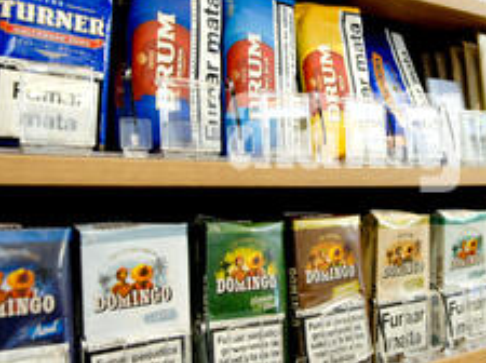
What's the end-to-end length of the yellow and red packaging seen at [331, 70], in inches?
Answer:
Probably 5.5 inches.
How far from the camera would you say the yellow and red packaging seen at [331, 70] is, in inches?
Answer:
Estimated at 24.6 inches.
